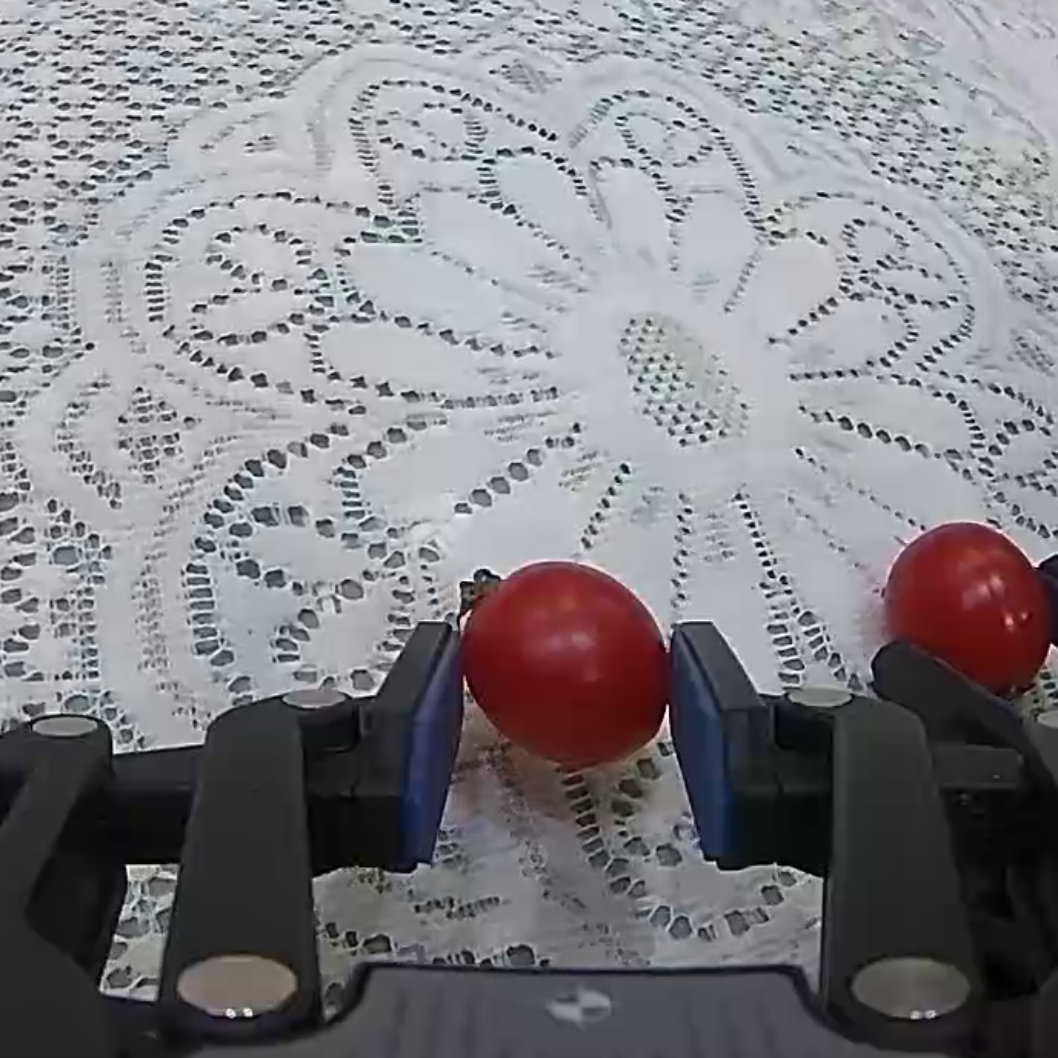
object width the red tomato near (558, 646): 26 millimetres
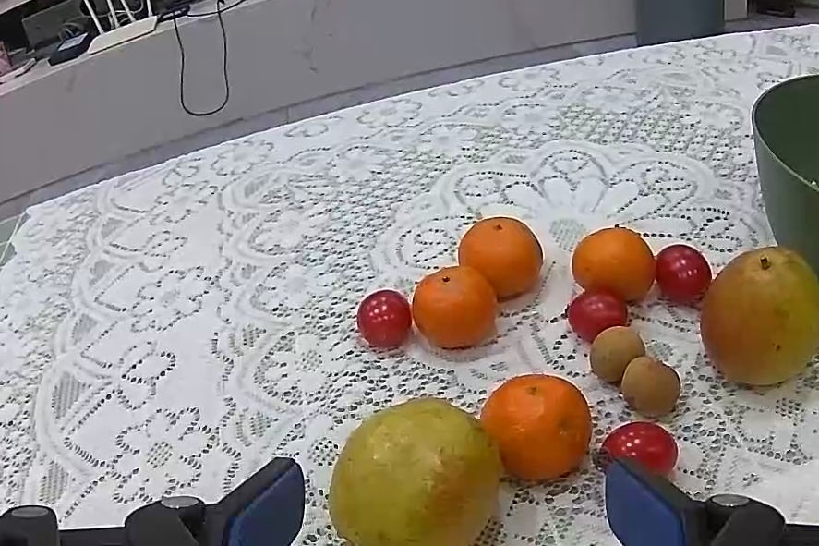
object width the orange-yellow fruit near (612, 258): 45 millimetres
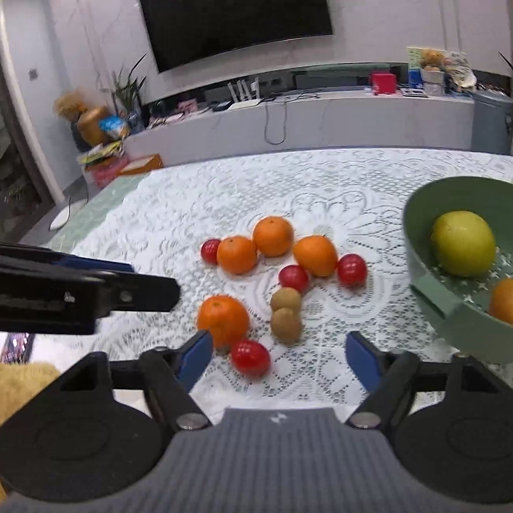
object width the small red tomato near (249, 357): 33 millimetres
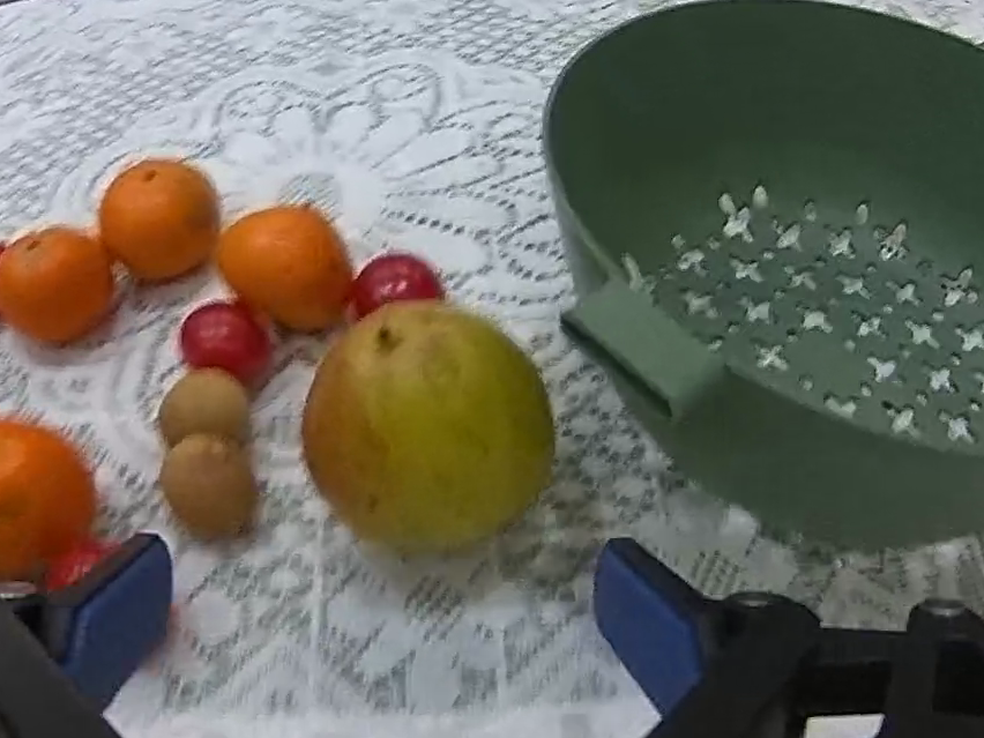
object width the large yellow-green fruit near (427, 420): 58 millimetres
